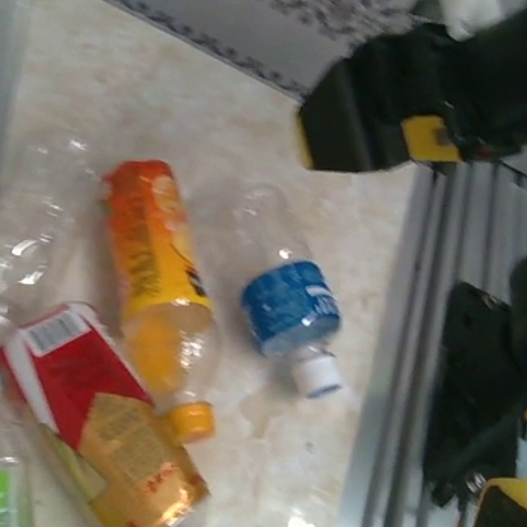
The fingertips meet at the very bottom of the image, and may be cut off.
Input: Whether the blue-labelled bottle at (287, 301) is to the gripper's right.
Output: yes
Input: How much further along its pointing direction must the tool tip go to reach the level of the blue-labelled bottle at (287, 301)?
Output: 0.294 m
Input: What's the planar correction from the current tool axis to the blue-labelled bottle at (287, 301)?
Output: right 0.074 m / down 0.116 m
